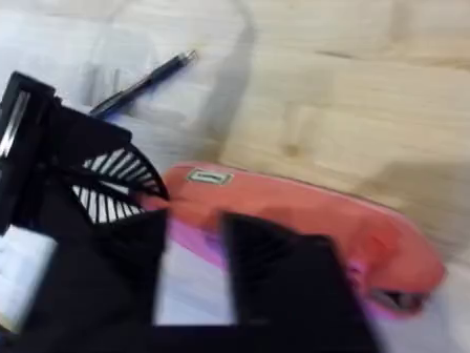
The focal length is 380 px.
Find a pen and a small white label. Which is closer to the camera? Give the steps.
Pen: pixel (125, 96), depth ≈ 39.3 cm
Small white label: pixel (199, 174), depth ≈ 31.6 cm
Depths: 31.6 < 39.3
Closer: small white label
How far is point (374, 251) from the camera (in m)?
0.231
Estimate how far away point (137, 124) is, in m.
0.395
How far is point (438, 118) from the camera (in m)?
0.284
